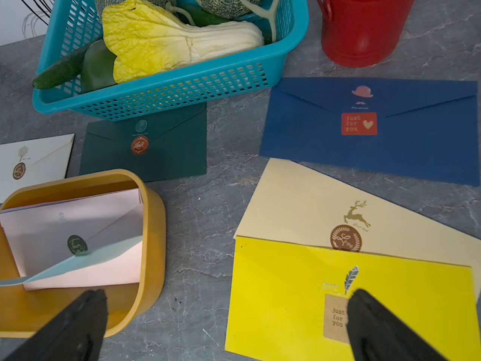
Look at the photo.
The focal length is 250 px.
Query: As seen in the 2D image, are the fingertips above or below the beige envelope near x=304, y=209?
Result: The fingertips appear below the beige envelope near x=304, y=209 in the 2D image.
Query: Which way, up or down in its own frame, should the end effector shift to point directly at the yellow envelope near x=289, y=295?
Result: Go down.
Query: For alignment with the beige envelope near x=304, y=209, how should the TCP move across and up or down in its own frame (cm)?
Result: You'd move 8.8 centimetres right and 8.9 centimetres down.
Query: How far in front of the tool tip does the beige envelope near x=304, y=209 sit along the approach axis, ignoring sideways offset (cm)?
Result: Something like 17.2 centimetres.
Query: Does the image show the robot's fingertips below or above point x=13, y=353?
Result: The robot's fingertips appear above point x=13, y=353 in the image.
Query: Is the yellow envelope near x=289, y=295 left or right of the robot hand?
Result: Hmm, right.
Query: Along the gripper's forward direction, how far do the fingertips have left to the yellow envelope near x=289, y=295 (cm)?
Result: 11.7 centimetres from the fingertips.
